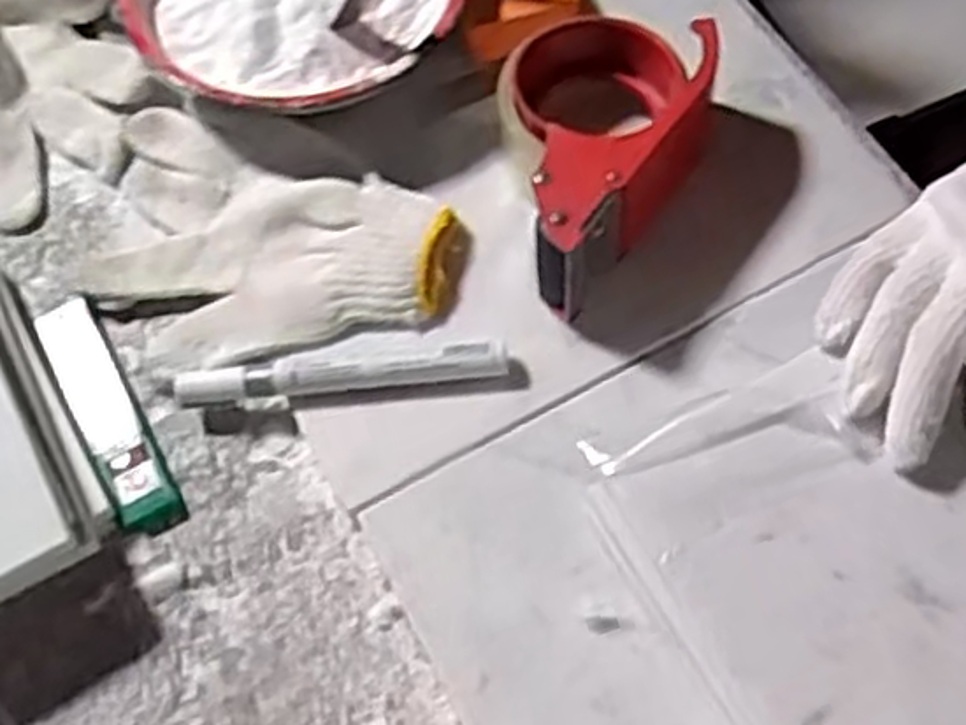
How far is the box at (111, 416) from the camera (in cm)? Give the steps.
Edges: (56, 307), (162, 533)
True size across the view ≈ 11.1 cm
Size in the image = sqrt((162 - 56)^2 + (533 - 307)^2) = 250 px
Focal length ≈ 1150 px
Depth = focal length * true size / size in the image = 1150 * 11.1 / 250 = 51.1 cm
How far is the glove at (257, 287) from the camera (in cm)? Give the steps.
Edges: (96, 304), (462, 225)
True size across the view ≈ 17.5 cm
Size in the image = sqrt((462 - 96)^2 + (304 - 225)^2) = 374 px
Depth = focal length * true size / size in the image = 1150 * 17.5 / 374 = 53.8 cm
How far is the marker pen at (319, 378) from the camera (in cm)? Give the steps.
Edges: (161, 389), (511, 355)
True size across the view ≈ 15.6 cm
Size in the image = sqrt((511 - 161)^2 + (389 - 355)^2) = 352 px
Depth = focal length * true size / size in the image = 1150 * 15.6 / 352 = 51.0 cm
